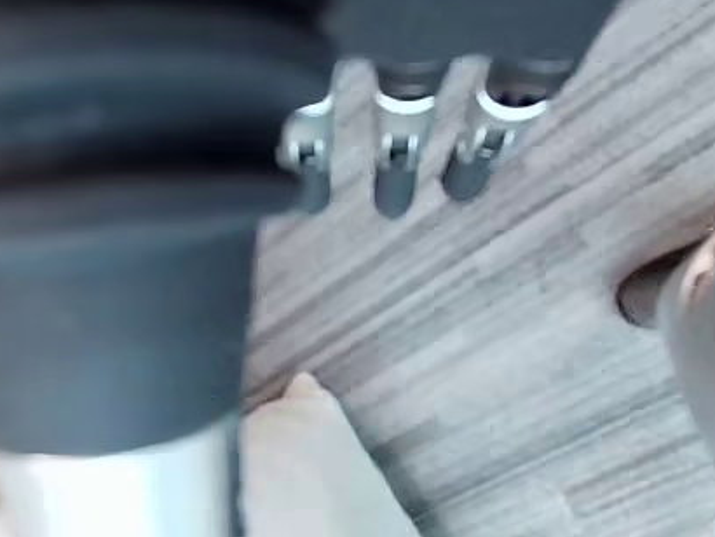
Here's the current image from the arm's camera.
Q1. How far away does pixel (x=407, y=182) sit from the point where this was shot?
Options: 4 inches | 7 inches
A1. 7 inches

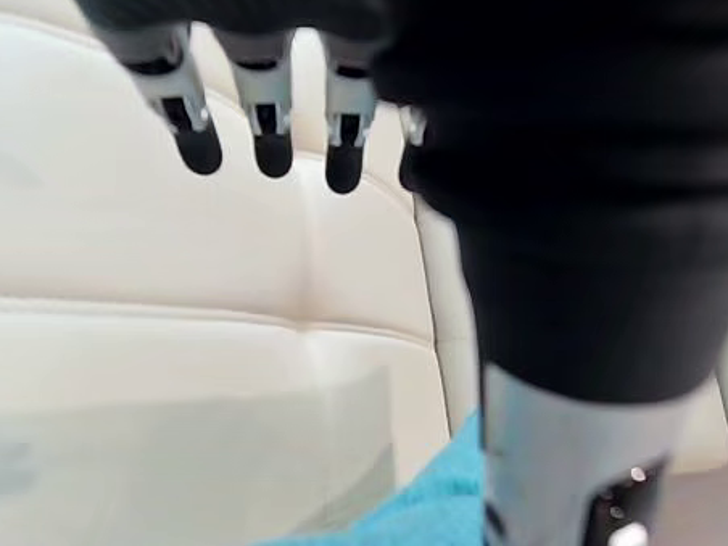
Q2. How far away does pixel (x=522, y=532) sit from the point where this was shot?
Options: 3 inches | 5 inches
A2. 3 inches

